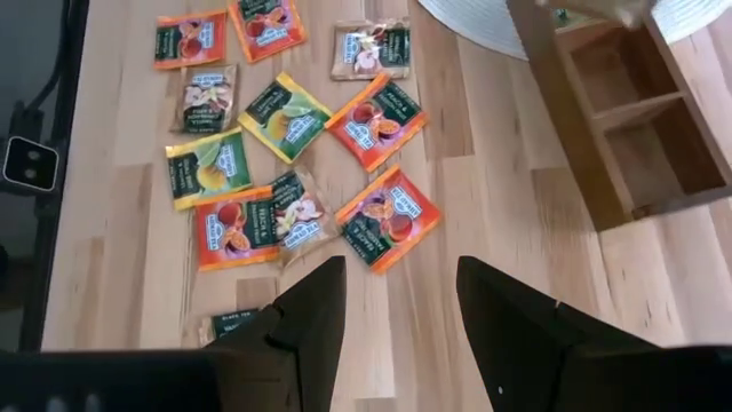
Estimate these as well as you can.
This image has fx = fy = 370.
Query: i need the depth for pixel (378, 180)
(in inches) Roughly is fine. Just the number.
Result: 13
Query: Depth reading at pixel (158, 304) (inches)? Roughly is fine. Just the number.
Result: 13
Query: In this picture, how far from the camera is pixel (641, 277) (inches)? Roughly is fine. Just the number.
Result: 11
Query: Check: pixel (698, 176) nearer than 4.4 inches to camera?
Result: no
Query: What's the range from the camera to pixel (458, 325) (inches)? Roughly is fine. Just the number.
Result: 12
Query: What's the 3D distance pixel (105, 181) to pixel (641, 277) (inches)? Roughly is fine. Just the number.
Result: 19
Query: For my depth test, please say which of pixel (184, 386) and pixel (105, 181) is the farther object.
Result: pixel (105, 181)
